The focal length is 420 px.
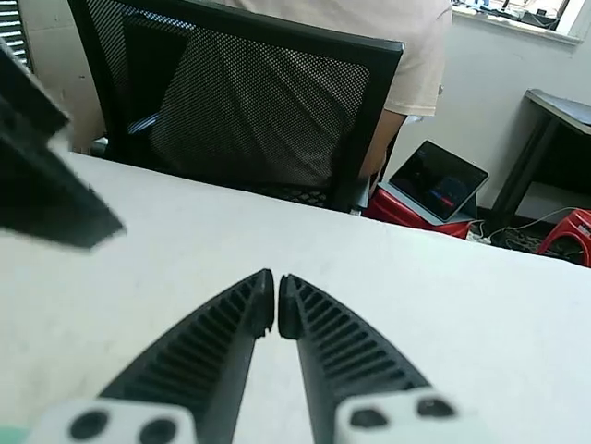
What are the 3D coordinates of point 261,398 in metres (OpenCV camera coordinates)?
(-0.028, 0.113, 0.269)

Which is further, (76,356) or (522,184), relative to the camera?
(522,184)

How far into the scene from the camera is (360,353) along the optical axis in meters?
0.093

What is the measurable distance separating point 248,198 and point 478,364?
11.72 inches

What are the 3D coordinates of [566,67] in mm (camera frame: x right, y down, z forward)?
(1154, -682, 1844)

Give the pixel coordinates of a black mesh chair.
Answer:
[248,111]

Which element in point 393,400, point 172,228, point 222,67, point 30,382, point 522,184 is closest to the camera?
point 393,400

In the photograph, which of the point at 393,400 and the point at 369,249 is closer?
the point at 393,400

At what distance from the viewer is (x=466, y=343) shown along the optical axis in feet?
1.210

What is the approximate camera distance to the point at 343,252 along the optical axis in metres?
0.445

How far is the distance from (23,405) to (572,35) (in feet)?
7.176

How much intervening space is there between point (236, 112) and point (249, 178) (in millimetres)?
123

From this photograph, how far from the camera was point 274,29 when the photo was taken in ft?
1.707

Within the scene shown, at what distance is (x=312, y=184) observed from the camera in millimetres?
701

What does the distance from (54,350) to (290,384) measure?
15.1 cm

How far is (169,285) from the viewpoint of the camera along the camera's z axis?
13.29 inches

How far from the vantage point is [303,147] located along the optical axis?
2.148ft

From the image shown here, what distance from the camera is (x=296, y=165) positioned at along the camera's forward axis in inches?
26.68
